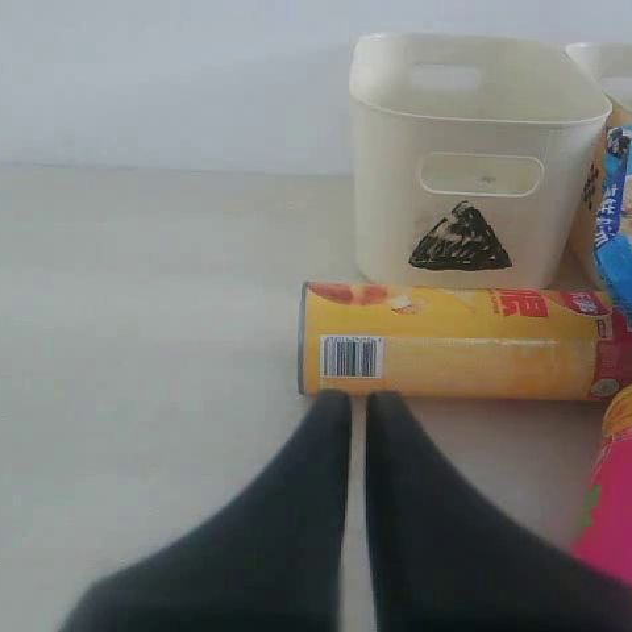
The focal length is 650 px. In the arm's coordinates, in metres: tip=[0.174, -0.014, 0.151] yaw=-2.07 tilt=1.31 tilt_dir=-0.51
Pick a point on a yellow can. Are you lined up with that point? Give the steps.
Yellow can: pixel (464, 346)
Going straight down, the gripper lands: below the image
Offset right in the image: about 0.054 m
Offset up in the image: about 0.177 m
Image right, in the arm's axes = (cos(yaw), sin(yaw)) = (cos(-2.07), sin(-2.07)) = (-0.479, -0.878)
Image up, in the arm's axes = (-sin(yaw), cos(yaw)) = (0.878, -0.479)
Move = offset right * image right + offset up * image up = 0.054 * (-0.479, -0.878) + 0.177 * (0.878, -0.479) = (0.130, -0.132) m
Target = tip + move = (0.174, -0.014) + (0.130, -0.132) = (0.304, -0.146) m
Length of the move = sqrt(0.130^2 + (-0.132)^2) = 0.185 m
Lined up (within 0.02 m)? 0.185 >= 0.02, so no
